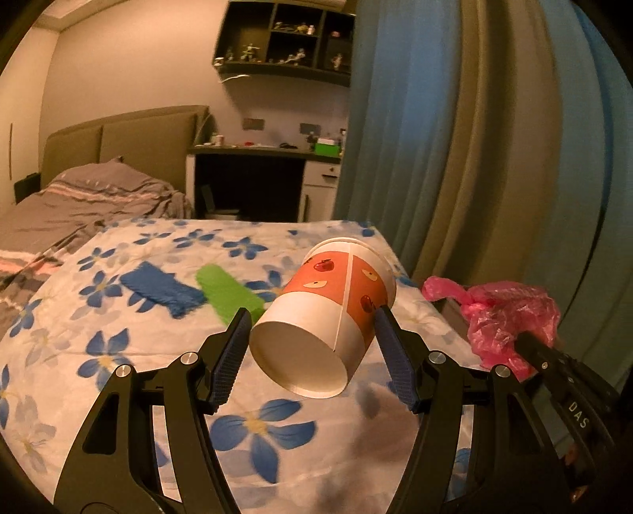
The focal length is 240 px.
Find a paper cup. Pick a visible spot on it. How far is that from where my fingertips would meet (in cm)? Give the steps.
Where the fingertips would meet: at (312, 315), depth ~ 13.1 cm
Paper cup: at (328, 316), depth ~ 10.0 cm
Ahead = object depth - fingertip depth = 10.0 - 13.1 = -3.1 cm
Right of the fingertips ~ 0.7 cm
Down from the fingertips ~ -0.7 cm
Total distance = sqrt(ahead**2 + right**2 + down**2) = sqrt((-3.1)**2 + 0.7**2 + (-0.7)**2) = 3.3 cm
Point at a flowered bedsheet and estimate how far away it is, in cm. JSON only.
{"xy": [119, 356], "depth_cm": 20.2}
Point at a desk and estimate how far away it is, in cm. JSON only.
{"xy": [266, 173], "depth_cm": 143.8}
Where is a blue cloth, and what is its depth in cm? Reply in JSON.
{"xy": [161, 290], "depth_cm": 32.9}
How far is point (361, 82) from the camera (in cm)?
104.1
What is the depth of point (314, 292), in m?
0.110
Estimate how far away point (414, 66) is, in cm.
59.5
